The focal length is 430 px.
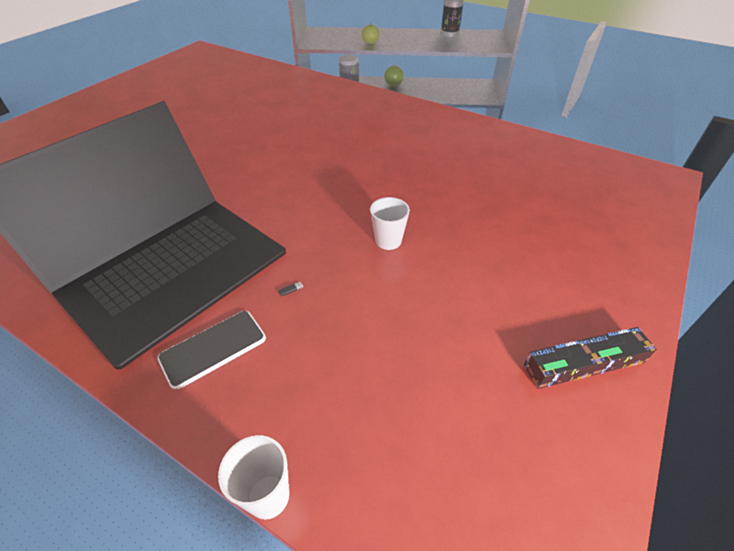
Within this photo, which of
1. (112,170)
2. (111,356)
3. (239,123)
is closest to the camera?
(111,356)

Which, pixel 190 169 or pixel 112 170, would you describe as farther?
pixel 190 169

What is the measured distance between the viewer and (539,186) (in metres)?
1.01

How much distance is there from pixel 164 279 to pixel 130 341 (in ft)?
0.45

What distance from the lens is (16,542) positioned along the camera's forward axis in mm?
1137

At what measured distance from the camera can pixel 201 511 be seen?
118.7 cm

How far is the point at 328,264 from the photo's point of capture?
84.5cm

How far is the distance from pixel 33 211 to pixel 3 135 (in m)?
0.67

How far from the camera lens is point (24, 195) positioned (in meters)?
0.73

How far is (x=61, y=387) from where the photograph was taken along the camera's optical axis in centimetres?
144.3

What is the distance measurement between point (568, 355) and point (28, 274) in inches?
38.46

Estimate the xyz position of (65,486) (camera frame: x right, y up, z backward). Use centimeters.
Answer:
(-85.8, -59.9, -123.1)

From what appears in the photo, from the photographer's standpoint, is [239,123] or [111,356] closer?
[111,356]

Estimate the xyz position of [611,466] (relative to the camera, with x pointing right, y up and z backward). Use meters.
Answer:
(0.330, -0.258, -0.584)

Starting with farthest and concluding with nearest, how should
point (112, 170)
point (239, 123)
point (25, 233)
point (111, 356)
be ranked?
point (239, 123) > point (112, 170) > point (25, 233) > point (111, 356)

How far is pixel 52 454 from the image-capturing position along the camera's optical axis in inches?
50.89

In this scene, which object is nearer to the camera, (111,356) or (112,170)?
(111,356)

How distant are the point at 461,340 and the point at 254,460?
37.2cm

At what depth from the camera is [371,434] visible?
0.61 m

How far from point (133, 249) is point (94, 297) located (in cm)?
12.6

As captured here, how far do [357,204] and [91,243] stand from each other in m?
0.53

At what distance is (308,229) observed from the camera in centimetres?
91.5

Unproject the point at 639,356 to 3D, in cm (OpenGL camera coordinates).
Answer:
(42.0, -12.5, -66.8)
